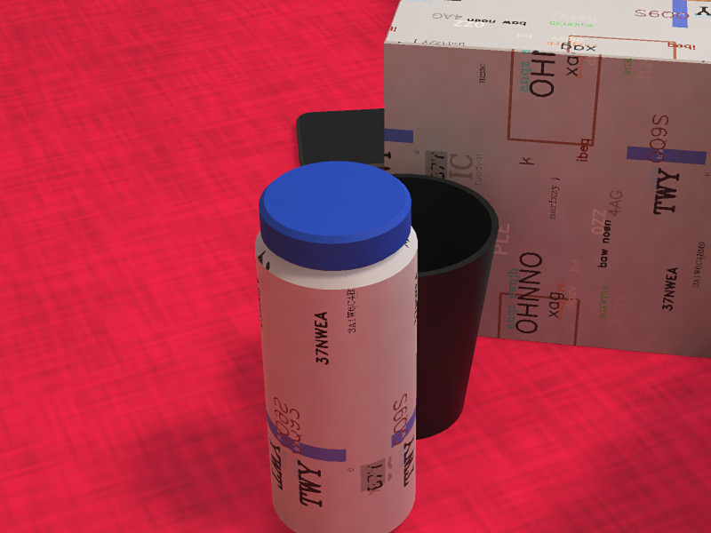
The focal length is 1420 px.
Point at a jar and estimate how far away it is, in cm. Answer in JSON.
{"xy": [339, 346], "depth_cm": 51.9}
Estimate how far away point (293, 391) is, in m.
0.54
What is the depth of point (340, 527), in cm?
57.1
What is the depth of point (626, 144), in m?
0.62
